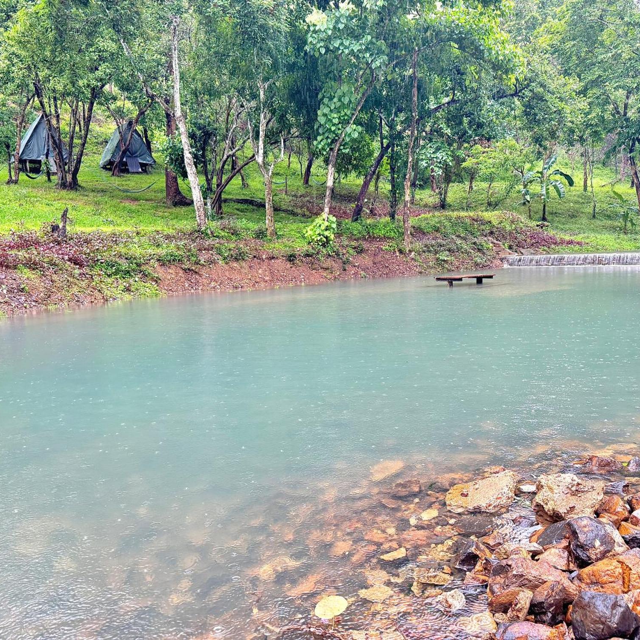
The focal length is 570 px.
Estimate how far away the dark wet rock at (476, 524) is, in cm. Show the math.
Opposite edges: (452, 523), (494, 523)
Physical size ≈ 26.3 cm
Size in the image = 494 - 452 = 42 px
Depth = focal length * physical size / size in the image = 570 * 26.3 / 42 = 356.9 cm
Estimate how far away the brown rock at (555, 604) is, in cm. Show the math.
Opposite edges: (533, 593), (578, 593)
Physical size ≈ 21.8 cm
Size in the image = 578 - 533 = 45 px
Depth = focal length * physical size / size in the image = 570 * 21.8 / 45 = 276.1 cm
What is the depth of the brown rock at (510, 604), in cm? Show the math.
Opposite edges: (488, 604), (530, 604)
Physical size ≈ 20.6 cm
Size in the image = 530 - 488 = 42 px
Depth = focal length * physical size / size in the image = 570 * 20.6 / 42 = 279.6 cm
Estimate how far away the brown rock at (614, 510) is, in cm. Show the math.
Opposite edges: (600, 501), (628, 517)
Physical size ≈ 20.4 cm
Size in the image = sqrt((628 - 600)^2 + (517 - 501)^2) = 32 px
Depth = focal length * physical size / size in the image = 570 * 20.4 / 32 = 363.4 cm
